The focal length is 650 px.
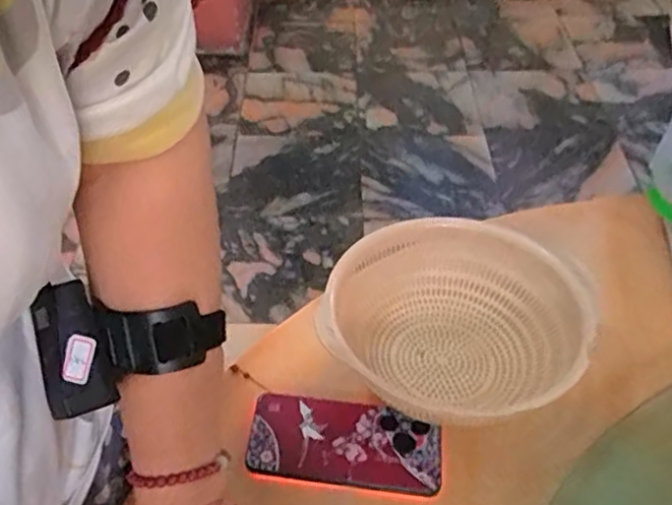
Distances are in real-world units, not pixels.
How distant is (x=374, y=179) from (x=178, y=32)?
1766mm

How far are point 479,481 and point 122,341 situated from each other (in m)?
0.342

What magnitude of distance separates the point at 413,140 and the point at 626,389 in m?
1.602

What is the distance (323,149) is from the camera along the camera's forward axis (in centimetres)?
215.0

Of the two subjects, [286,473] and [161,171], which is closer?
[161,171]

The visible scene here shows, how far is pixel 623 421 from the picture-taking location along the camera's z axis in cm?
59.6

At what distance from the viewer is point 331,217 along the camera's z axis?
187.2cm

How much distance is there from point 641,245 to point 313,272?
40.71 inches

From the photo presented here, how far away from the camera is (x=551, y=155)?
2.114 metres

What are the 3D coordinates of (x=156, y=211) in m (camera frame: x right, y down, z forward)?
(-0.096, -0.022, 0.342)

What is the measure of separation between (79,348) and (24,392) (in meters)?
0.048

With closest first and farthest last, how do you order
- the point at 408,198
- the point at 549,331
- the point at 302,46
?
the point at 549,331 < the point at 408,198 < the point at 302,46

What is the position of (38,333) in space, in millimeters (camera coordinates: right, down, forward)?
(-159, 43, 329)

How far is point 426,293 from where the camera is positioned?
68.6 centimetres

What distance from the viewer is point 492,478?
54.6 centimetres

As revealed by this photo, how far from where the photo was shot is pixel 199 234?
358mm

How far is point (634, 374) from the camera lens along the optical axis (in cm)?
63.2

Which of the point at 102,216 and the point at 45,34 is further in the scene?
the point at 102,216

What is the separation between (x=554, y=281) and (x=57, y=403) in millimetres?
460

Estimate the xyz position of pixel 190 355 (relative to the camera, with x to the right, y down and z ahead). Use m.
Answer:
(-0.082, 0.058, 0.351)

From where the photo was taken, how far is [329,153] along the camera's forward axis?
83.93 inches

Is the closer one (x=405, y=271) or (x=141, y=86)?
(x=141, y=86)

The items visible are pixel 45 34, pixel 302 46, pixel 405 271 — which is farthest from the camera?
pixel 302 46
